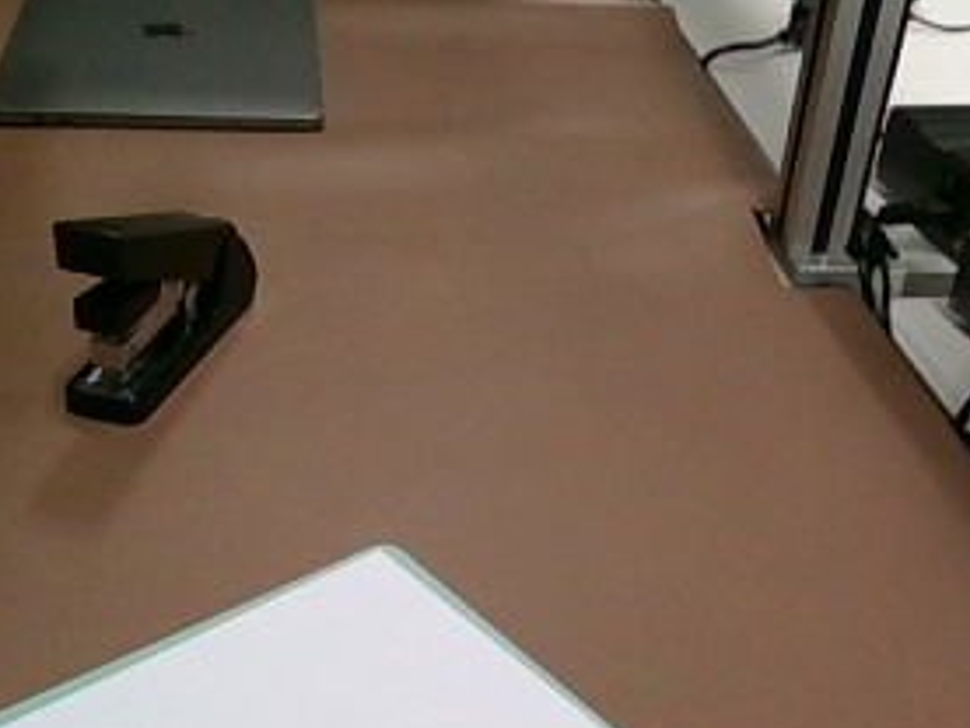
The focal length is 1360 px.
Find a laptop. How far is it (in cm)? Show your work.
Position in the image: (110, 47)
Edge pixels: (9, 44), (317, 49)
Size in pixels = sqrt((317 - 9)^2 + (49 - 44)^2) = 308 px
Actual size: about 21.1 cm
Distance = focal length * actual size / size in pixels = 1360 * 21.1 / 308 = 93.2 cm
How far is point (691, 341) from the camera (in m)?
0.731
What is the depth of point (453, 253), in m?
0.782
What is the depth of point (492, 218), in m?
0.821
